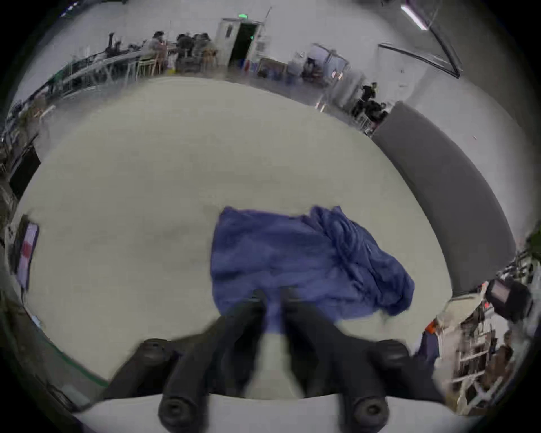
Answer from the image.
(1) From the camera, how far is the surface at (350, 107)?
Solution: 4941 millimeters
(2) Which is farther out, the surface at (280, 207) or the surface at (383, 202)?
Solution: the surface at (383, 202)
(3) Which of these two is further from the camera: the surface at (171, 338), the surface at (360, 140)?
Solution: the surface at (360, 140)
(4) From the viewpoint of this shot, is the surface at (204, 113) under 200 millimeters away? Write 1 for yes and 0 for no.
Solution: 0
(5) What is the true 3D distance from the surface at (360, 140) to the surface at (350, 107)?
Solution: 6117 millimeters
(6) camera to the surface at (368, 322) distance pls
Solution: 248 millimeters
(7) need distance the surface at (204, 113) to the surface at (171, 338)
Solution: 618 millimeters
